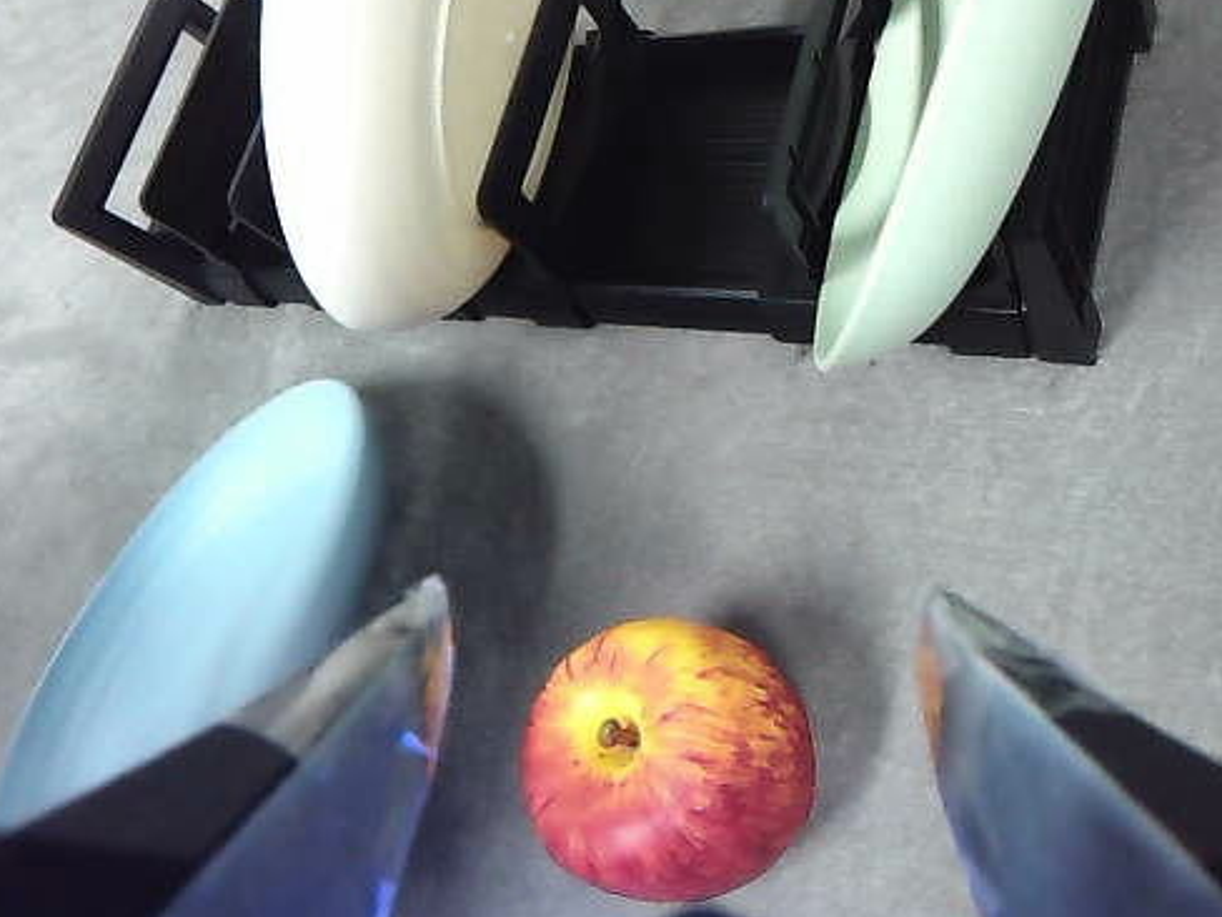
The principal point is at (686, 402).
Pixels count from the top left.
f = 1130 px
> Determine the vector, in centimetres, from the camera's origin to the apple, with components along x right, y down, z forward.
-0.4, 8.5, 26.9
